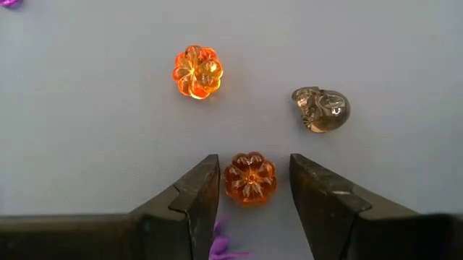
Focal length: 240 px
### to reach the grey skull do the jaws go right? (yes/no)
Yes

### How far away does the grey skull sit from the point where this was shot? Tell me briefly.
9.9 cm, roughly.

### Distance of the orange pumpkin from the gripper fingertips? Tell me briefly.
Approximately 1.0 cm.

